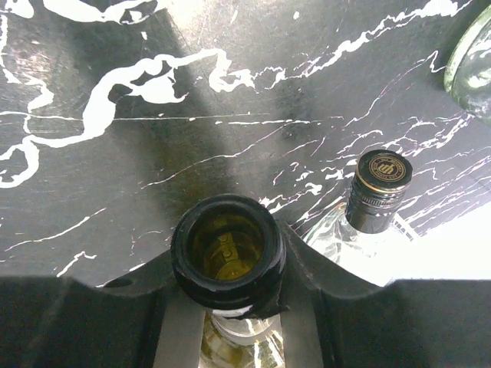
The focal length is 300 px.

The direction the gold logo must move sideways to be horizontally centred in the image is left.
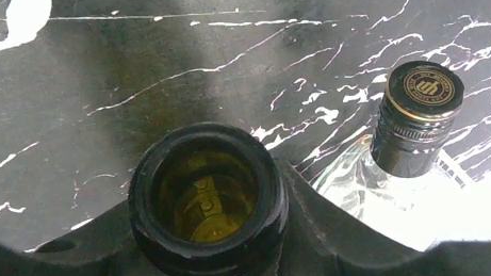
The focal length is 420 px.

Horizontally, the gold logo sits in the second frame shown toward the right.
